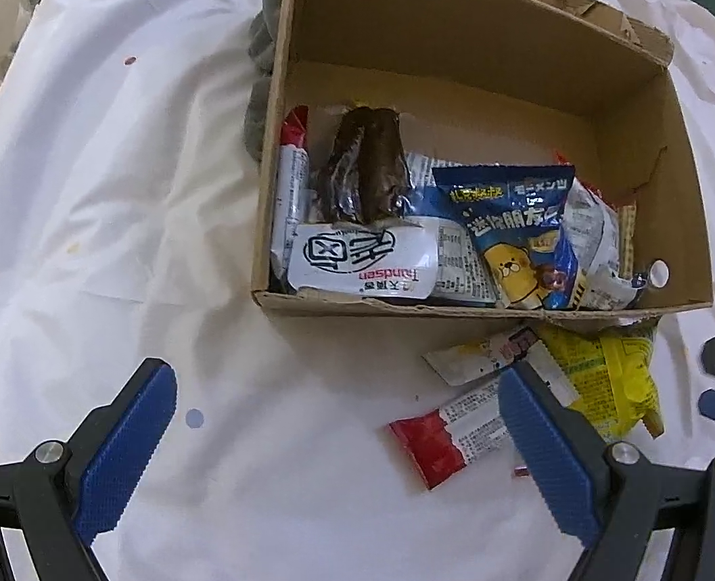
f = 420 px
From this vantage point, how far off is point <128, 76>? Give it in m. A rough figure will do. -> Approximately 0.26 meters
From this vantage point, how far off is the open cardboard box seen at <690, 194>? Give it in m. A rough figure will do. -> Approximately 0.22 meters
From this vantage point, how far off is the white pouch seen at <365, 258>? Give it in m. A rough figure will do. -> Approximately 0.20 meters
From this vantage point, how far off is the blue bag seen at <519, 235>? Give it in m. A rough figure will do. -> Approximately 0.20 meters
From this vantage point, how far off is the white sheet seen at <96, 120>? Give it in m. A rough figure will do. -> Approximately 0.25 meters
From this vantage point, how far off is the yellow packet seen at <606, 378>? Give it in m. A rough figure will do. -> Approximately 0.21 meters
